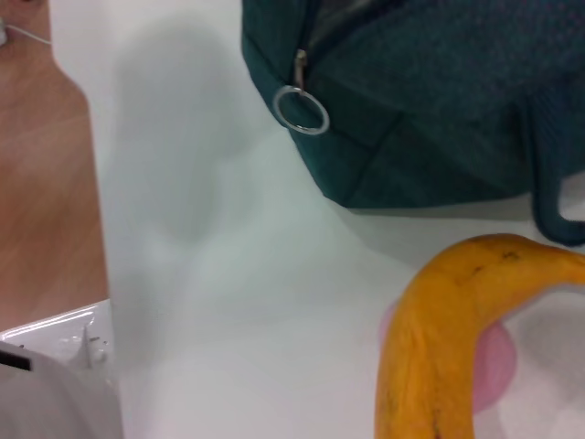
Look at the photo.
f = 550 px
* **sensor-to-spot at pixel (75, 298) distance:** 117.3 cm
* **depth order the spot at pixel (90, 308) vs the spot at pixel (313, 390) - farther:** the spot at pixel (90, 308)
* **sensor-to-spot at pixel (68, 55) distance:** 42.9 cm
